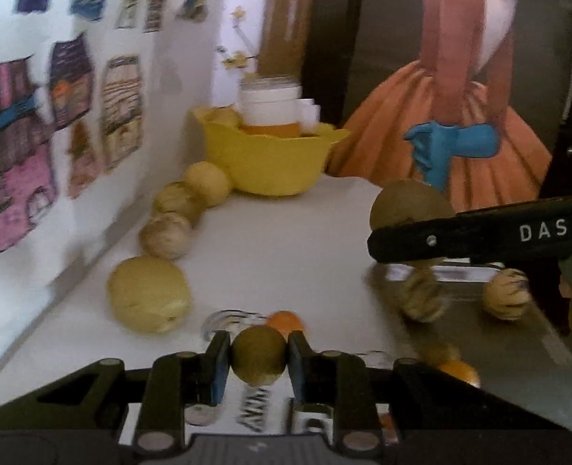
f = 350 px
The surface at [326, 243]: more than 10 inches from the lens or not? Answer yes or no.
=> yes
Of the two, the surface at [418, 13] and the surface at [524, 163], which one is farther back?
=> the surface at [524, 163]
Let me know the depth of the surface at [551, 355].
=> around 10.5 inches
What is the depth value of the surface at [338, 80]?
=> around 29.1 inches
